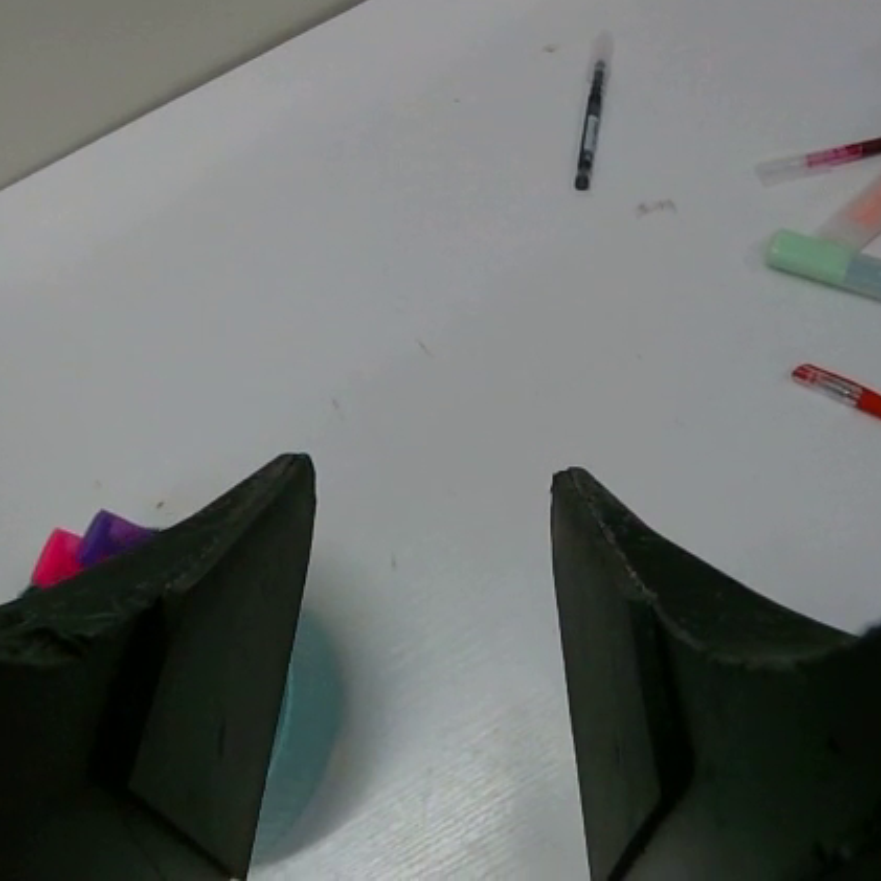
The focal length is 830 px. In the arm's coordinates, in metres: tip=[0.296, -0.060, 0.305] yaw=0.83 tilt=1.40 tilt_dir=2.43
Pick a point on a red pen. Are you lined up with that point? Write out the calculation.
Red pen: pixel (829, 383)
Where the gripper would land if it went straight down: (542, 715)
Error right in the picture ≈ 0.166 m
Error up in the picture ≈ 0.167 m
Picture right, in the arm's axes = (cos(yaw), sin(yaw)) = (cos(0.83), sin(0.83)) = (0.675, 0.738)
Picture up, in the arm's axes = (-sin(yaw), cos(yaw)) = (-0.738, 0.675)
Move = error right * picture right + error up * picture up = 0.166 * (0.675, 0.738) + 0.167 * (-0.738, 0.675) = (-0.011, 0.235) m
Goal = tip + move = (0.296, -0.060) + (-0.011, 0.235) = (0.285, 0.175) m
Length of the move = sqrt((-0.011)^2 + 0.235^2) = 0.235 m
Lined up (within 0.02 m)? 0.235 >= 0.02, so no
